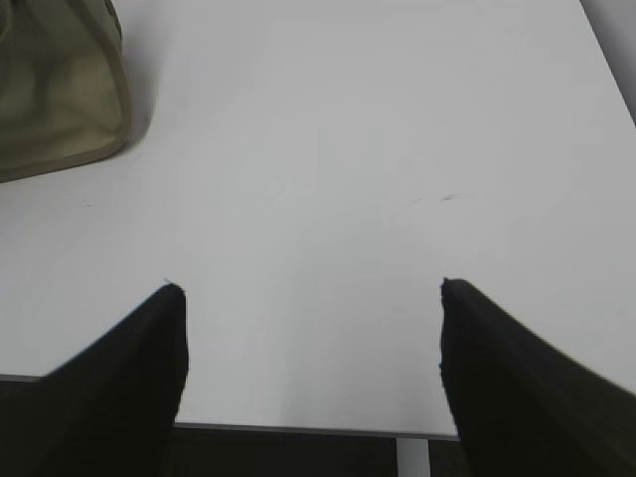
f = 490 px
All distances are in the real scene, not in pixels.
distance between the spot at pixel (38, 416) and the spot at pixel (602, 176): 48 cm
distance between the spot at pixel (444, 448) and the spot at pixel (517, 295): 13 cm
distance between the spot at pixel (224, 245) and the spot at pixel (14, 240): 18 cm
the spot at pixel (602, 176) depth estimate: 45 cm
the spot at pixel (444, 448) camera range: 33 cm
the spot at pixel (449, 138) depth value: 47 cm
